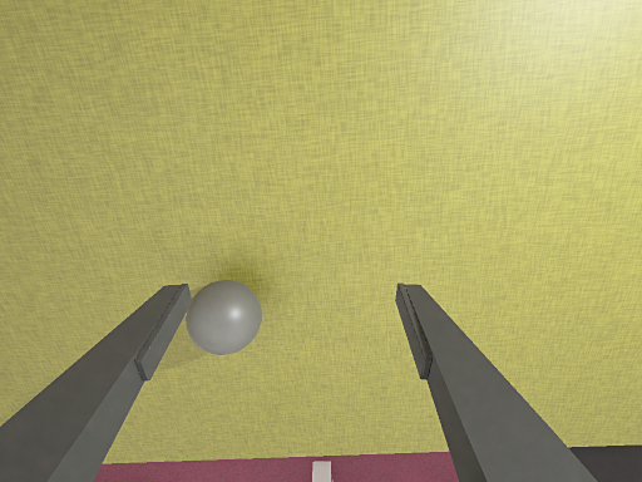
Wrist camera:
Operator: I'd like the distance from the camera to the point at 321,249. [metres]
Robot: around 0.307 metres
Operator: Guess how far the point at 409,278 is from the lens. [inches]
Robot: around 12.5 inches
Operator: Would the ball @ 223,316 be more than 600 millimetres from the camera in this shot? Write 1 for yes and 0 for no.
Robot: 0
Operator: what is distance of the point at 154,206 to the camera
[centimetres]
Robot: around 29.4 centimetres
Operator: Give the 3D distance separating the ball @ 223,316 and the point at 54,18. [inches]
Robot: around 10.0 inches
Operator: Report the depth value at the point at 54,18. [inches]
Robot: around 9.4 inches
